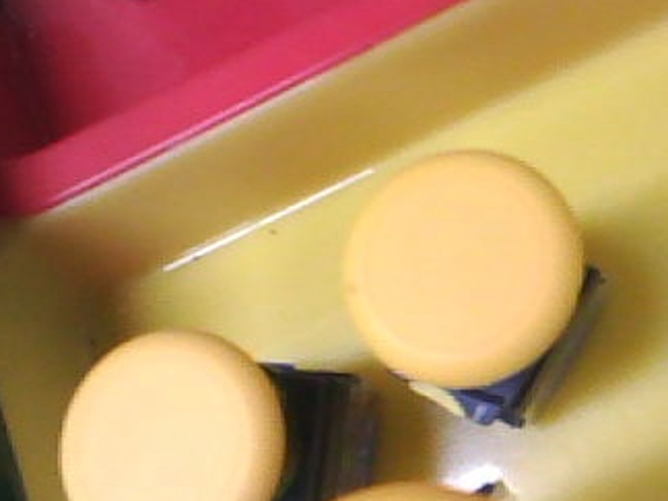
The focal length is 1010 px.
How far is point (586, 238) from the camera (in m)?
0.232
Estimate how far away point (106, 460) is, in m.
0.165
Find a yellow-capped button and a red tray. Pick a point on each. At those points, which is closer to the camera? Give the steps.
Yellow-capped button: pixel (172, 438), depth ≈ 16.3 cm
Red tray: pixel (54, 81), depth ≈ 27.0 cm
Compare the depths: 16.3 < 27.0
Closer to the camera: yellow-capped button
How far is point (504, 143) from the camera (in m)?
0.241
